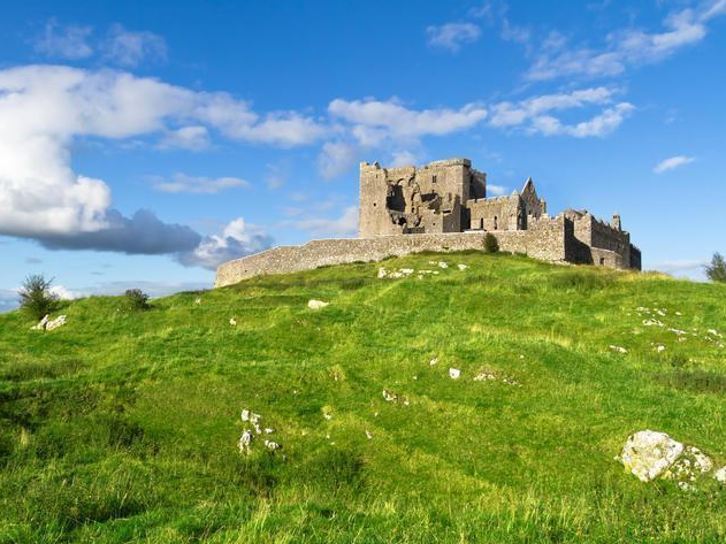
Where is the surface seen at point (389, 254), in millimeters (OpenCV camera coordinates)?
(2724, -1818, 59395)

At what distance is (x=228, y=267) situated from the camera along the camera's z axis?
7031cm

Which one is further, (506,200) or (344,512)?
(506,200)

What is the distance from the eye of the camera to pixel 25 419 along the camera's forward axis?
50.1 ft

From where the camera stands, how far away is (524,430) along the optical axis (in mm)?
16294

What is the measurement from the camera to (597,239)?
5774 centimetres

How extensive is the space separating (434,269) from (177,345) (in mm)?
26291

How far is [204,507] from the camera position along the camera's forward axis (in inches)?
384

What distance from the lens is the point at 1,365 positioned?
20.7 m

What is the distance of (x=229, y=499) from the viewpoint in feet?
36.6

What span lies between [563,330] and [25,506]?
83.5 ft

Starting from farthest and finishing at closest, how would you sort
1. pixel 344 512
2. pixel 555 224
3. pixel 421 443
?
pixel 555 224 > pixel 421 443 > pixel 344 512

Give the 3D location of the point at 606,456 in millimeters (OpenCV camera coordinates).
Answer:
(6225, 4716, 14902)

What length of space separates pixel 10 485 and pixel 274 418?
24.5 ft

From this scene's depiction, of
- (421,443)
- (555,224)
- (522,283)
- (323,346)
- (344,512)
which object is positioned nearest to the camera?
(344,512)

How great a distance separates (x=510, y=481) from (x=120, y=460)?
9.51 metres

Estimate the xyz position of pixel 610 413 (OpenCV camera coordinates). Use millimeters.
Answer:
(7181, 4123, 16933)

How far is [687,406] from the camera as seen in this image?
1751 cm

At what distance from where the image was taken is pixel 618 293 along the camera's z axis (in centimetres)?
3649

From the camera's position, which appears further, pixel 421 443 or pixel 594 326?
pixel 594 326

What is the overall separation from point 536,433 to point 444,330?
456 inches

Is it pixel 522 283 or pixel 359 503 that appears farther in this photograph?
pixel 522 283

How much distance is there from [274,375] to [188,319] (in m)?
14.7
